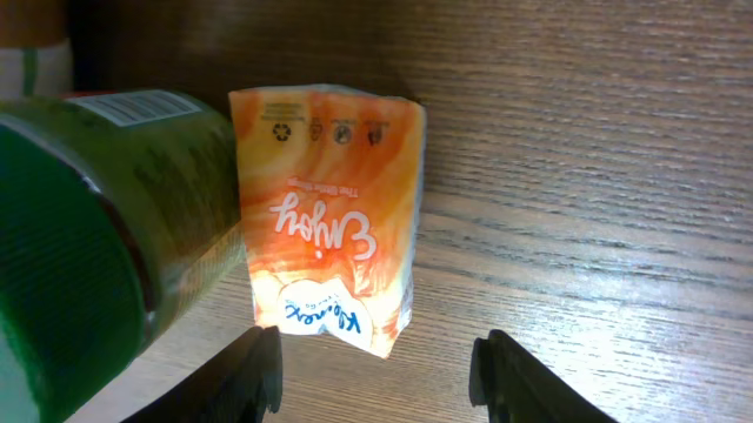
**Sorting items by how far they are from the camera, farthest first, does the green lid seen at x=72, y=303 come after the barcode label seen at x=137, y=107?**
yes

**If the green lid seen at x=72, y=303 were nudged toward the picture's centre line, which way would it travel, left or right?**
right

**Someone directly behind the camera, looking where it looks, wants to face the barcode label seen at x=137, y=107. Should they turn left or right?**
left

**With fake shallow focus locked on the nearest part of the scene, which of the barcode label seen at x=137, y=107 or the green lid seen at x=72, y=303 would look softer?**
the barcode label

